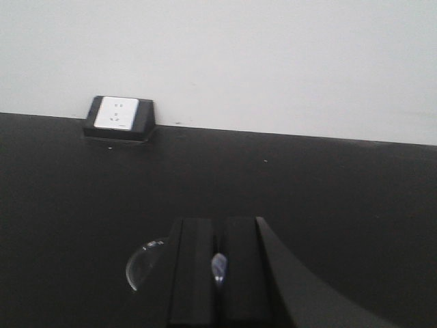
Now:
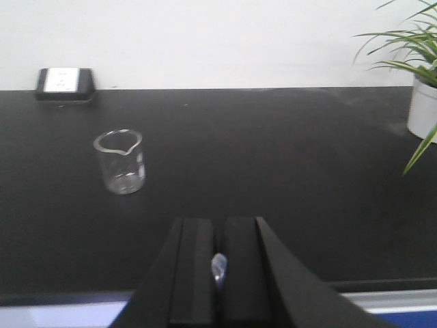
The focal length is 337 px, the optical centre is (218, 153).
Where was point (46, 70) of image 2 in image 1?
[101, 98]
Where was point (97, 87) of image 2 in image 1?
[157, 122]
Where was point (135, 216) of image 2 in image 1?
out of view
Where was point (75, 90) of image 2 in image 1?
[130, 128]
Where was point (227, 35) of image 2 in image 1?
[332, 68]
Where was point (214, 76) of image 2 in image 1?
[305, 120]
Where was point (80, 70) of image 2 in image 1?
[140, 101]
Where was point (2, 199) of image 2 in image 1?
out of view
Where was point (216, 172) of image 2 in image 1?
hidden
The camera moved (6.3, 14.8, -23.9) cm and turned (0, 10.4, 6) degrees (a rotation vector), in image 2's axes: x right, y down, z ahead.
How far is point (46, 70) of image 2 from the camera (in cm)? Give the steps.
Match in image 1: (101, 98)
Lens distortion: small
Corrected for the turn = (101, 98) rotated by (0, -10.4, -6) degrees = (21, 110)
Parallax in y = 110 − 70 = 40 px
Pixels from centre = 110 − 153 = -43 px
Depth = (focal length × move down − pixels from centre × move ahead) / parallax = (337 × 14.8 − (-43) × (-23.9)) / 40 = (4987.6 − 1027.7) / 40 = 3959.9 / 40 = 99.0 cm
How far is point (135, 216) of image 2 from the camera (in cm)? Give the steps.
Match in image 1: out of view, so can't triangulate
Depth by eye ≈ 55.8 cm
